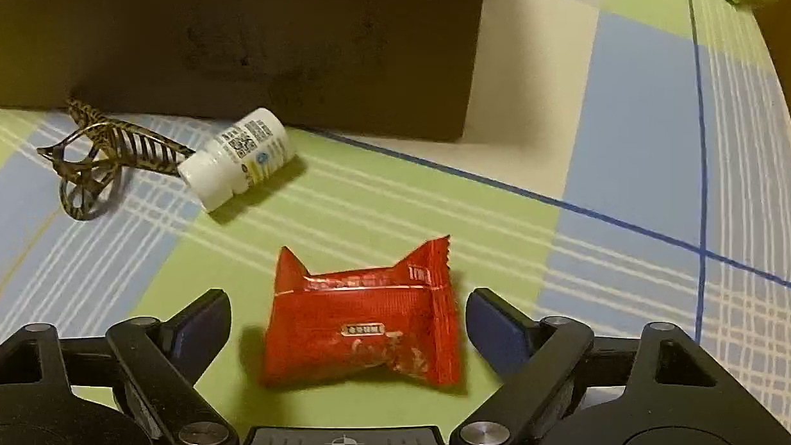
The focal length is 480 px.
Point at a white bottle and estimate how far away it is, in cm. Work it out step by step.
Pixel: (242, 159)
Edges: (190, 190), (285, 129)
Span in pixels = √((285 - 190)² + (190 - 129)²) = 113 px
Real span ≈ 4.6 cm
Depth = focal length · real span / span in pixels = 480 · 4.6 / 113 = 19.5 cm
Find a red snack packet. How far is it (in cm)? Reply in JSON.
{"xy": [365, 326], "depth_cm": 14.4}
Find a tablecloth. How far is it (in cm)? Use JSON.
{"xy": [600, 134], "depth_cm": 20.7}
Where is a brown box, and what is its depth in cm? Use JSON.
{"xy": [229, 18], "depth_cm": 17.6}
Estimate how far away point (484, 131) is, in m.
0.215
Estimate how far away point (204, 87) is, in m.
0.213
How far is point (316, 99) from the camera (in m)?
0.206
